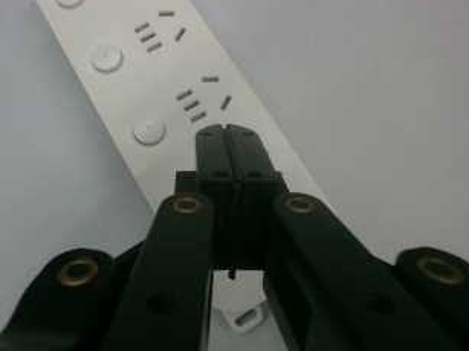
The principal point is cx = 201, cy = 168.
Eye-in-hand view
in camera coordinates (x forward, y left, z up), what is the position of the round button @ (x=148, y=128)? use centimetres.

(15.0, 2.4, 1.8)

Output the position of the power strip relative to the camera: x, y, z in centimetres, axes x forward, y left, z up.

(15.7, 1.6, 3.8)

